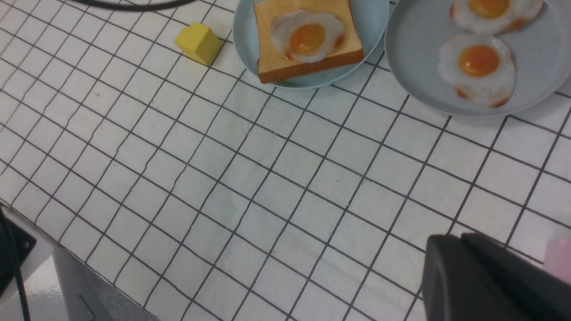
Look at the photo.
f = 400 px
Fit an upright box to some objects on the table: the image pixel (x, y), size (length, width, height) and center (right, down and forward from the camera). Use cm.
yellow block: [197, 41]; [4.0, 3.8, 3.5]; [-10.8, -14.4, 51.3] cm

